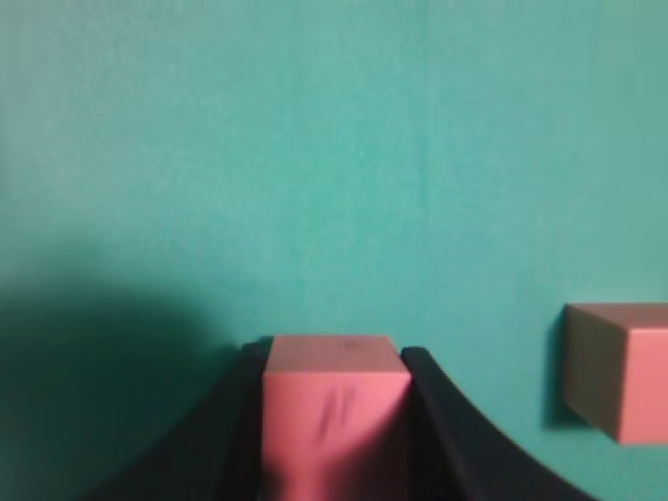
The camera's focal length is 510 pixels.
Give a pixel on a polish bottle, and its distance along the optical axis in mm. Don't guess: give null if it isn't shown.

null

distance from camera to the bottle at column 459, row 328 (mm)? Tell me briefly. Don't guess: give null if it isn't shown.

null

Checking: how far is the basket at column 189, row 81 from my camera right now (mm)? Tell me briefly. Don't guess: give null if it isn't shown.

null

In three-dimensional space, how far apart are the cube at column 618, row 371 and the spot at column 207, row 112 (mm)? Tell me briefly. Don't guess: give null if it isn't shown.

Around 127mm, point to point.

